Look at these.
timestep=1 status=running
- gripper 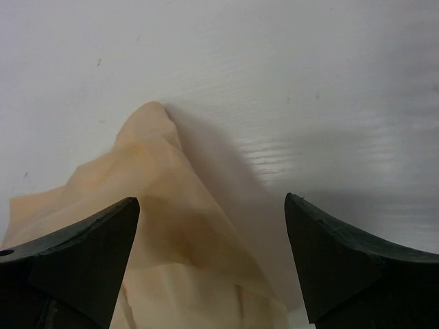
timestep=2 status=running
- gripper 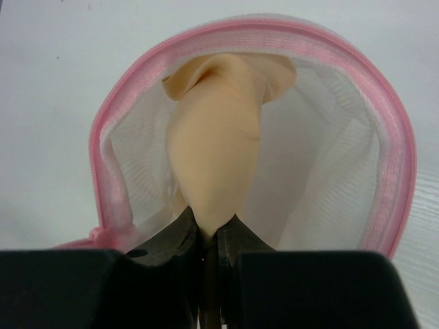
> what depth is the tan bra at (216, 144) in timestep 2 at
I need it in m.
0.113 m
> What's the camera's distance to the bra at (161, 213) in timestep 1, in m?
0.164 m
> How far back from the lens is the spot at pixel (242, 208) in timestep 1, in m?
0.178 m
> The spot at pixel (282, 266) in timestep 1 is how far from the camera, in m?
0.167 m
